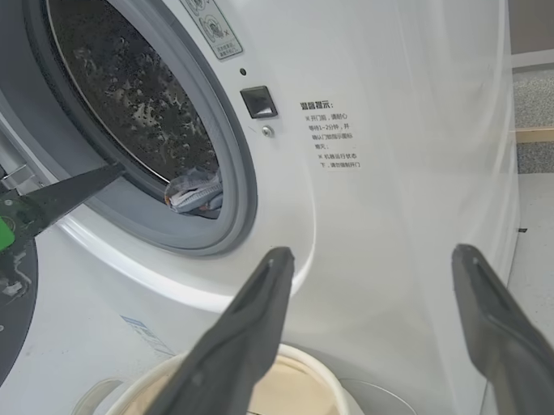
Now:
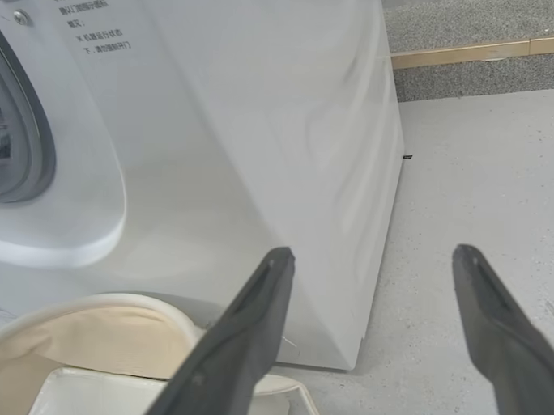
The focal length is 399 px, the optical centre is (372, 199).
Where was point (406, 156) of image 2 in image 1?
[521, 229]
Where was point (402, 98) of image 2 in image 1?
[518, 170]
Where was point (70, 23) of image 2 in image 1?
[316, 146]
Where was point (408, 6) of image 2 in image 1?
[525, 83]
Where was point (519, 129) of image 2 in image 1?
out of view
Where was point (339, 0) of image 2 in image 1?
[486, 99]
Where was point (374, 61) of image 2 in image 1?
[504, 145]
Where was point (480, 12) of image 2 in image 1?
out of view
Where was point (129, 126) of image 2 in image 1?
[334, 217]
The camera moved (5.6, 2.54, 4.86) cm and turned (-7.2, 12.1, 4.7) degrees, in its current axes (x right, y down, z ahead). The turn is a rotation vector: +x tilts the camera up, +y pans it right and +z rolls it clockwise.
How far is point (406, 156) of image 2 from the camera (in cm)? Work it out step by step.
Match in image 1: (521, 229)
Lens distortion: small
Corrected for the turn = (521, 229) rotated by (7.2, -12.1, -4.7) degrees = (431, 170)
Parallax in x = 431 - 406 = 25 px
Pixels from centre = 431 - 372 = 59 px
Depth = (focal length * move right - pixels from centre * move ahead) / parallax = (399 * 5.6 - 59 * 4.86) / 25 = (2234.4 - 286.74) / 25 = 1947.66 / 25 = 77.9 cm
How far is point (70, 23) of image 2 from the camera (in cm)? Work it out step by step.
Match in image 1: (316, 146)
Lens distortion: too large to triangulate
Depth by eye ~ 19.4 cm
